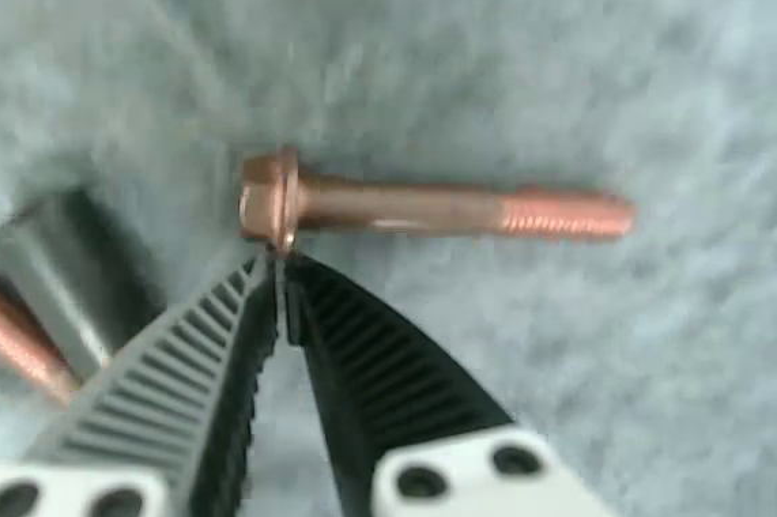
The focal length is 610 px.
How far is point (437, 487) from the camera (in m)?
0.07
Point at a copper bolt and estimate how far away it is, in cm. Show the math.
Position in the image: (437, 210)
Endpoints: (240, 199), (626, 199)
Apparent span = 626 - 240 = 386 px
Physical span ≈ 7.0 cm
Distance = focal length * physical span / apparent span = 610 * 7.0 / 386 = 11.1 cm
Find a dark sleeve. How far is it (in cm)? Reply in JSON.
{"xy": [65, 275], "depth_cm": 11.1}
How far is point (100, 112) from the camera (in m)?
0.11
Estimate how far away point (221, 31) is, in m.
0.10
